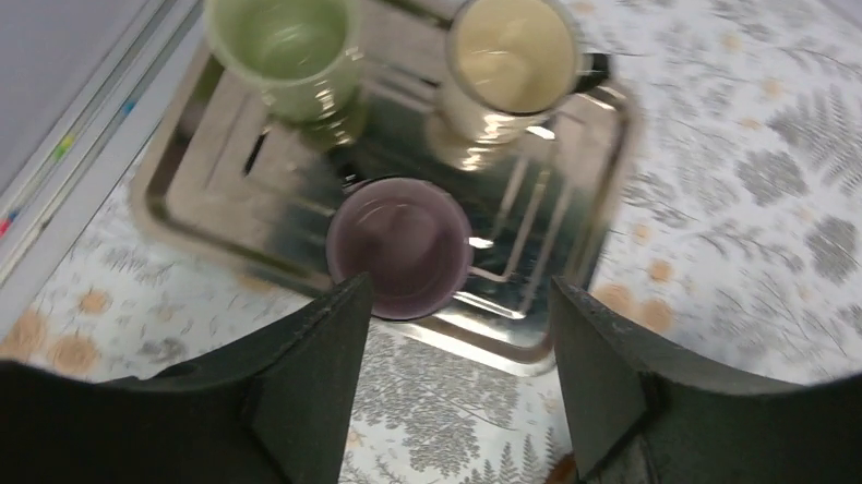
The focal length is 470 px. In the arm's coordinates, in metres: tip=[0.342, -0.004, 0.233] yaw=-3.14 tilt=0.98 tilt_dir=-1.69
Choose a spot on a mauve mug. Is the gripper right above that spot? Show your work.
Mauve mug: pixel (399, 232)
Where the gripper would land: (419, 280)
Offset right in the image: about -0.012 m
Offset up in the image: about 0.029 m
Image right, in the arm's axes = (cos(yaw), sin(yaw)) = (cos(-3.14), sin(-3.14)) = (-1.000, -0.002)
Image up, in the arm's axes = (-sin(yaw), cos(yaw)) = (0.002, -1.000)
Move = offset right * image right + offset up * image up = -0.012 * (-1.000, -0.002) + 0.029 * (0.002, -1.000) = (0.012, -0.029) m
New position = tip + move = (0.342, -0.004) + (0.012, -0.029) = (0.354, -0.033) m
Distance to move = sqrt(0.012^2 + (-0.029)^2) = 0.031 m
Lined up (within 0.02 m)? 0.031 >= 0.02, so no
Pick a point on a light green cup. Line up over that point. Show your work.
Light green cup: pixel (280, 3)
Where the gripper would land: (419, 280)
Offset right in the image: about -0.094 m
Offset up in the image: about 0.185 m
Image right, in the arm's axes = (cos(yaw), sin(yaw)) = (cos(-3.14), sin(-3.14)) = (-1.000, -0.002)
Image up, in the arm's axes = (-sin(yaw), cos(yaw)) = (0.002, -1.000)
Move = offset right * image right + offset up * image up = -0.094 * (-1.000, -0.002) + 0.185 * (0.002, -1.000) = (0.094, -0.185) m
New position = tip + move = (0.342, -0.004) + (0.094, -0.185) = (0.436, -0.189) m
Distance to move = sqrt(0.094^2 + (-0.185)^2) = 0.208 m
Lined up before the move (within 0.02 m)? 0.208 >= 0.02, so no
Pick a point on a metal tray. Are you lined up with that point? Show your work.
Metal tray: pixel (236, 189)
Where the gripper would land: (419, 280)
Offset right in the image: about -0.132 m
Offset up in the image: about 0.066 m
Image right, in the arm's axes = (cos(yaw), sin(yaw)) = (cos(-3.14), sin(-3.14)) = (-1.000, -0.002)
Image up, in the arm's axes = (-sin(yaw), cos(yaw)) = (0.002, -1.000)
Move = offset right * image right + offset up * image up = -0.132 * (-1.000, -0.002) + 0.066 * (0.002, -1.000) = (0.132, -0.066) m
New position = tip + move = (0.342, -0.004) + (0.132, -0.066) = (0.474, -0.070) m
Distance to move = sqrt(0.132^2 + (-0.066)^2) = 0.148 m
Lined up (within 0.02 m)? 0.148 >= 0.02, so no
